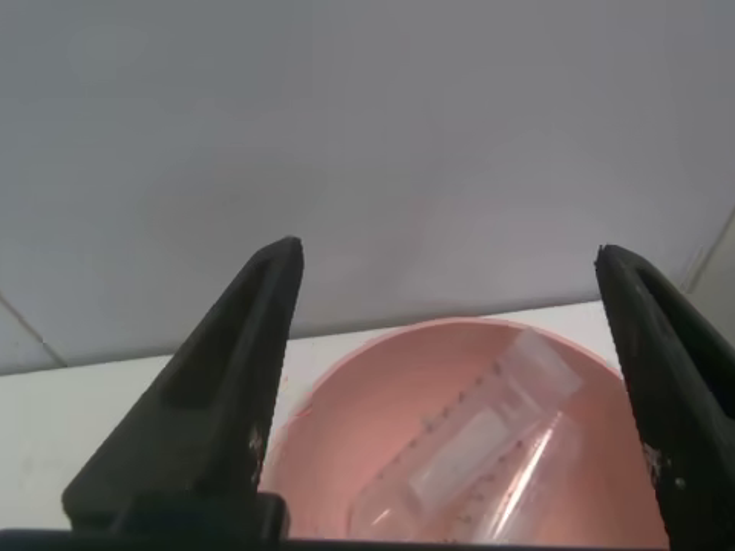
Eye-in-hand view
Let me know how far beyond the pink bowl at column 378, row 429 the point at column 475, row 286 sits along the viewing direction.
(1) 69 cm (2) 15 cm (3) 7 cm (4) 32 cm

3

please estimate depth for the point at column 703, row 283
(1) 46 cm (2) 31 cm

2

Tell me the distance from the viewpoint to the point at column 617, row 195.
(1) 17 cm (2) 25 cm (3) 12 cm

2

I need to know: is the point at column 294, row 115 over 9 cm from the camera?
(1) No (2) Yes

2

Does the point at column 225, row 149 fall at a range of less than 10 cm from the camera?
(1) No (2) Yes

1

